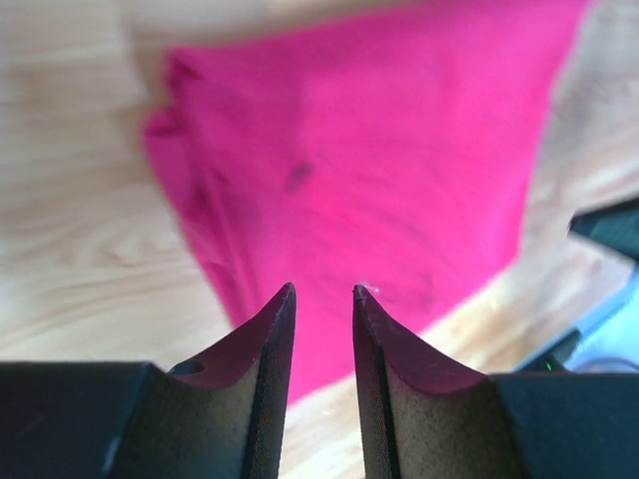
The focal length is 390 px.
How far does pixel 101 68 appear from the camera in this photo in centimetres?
13.7

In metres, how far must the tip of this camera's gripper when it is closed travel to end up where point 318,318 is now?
0.09

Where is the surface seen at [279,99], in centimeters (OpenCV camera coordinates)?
(-2.0, -6.0, 16.4)

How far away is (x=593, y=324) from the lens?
663mm

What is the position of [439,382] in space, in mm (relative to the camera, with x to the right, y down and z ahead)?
(11, 14, 39)

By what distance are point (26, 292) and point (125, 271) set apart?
0.04 metres

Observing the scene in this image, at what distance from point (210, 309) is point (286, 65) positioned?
131 millimetres

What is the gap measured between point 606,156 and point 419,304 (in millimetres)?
285

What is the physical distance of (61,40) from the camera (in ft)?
0.42

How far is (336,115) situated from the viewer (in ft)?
0.59

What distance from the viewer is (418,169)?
8.70 inches

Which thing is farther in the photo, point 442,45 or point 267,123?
point 442,45

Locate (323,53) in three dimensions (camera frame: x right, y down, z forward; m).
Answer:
(-0.001, -0.081, 0.167)

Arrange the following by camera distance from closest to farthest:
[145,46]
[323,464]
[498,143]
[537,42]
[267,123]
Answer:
[145,46]
[267,123]
[537,42]
[498,143]
[323,464]

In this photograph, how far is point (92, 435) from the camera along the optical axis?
3.0cm

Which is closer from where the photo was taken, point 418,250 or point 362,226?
point 362,226

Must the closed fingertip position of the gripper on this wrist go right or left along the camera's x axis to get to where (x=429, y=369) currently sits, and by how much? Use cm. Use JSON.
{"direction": "right", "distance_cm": 2.1}

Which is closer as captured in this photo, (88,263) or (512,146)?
(88,263)

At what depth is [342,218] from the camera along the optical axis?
0.21m

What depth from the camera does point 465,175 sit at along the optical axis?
9.63 inches

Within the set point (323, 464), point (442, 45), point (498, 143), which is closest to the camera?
point (442, 45)

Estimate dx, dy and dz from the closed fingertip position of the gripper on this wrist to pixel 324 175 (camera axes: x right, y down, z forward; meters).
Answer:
(0.000, -0.053, 0.042)

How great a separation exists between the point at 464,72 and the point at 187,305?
190mm

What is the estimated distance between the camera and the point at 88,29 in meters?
0.13

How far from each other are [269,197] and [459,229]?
0.14 m

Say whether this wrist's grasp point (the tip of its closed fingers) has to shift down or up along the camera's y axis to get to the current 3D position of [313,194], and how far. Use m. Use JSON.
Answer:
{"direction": "up", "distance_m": 0.044}

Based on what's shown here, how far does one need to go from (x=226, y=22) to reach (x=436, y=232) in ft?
0.56
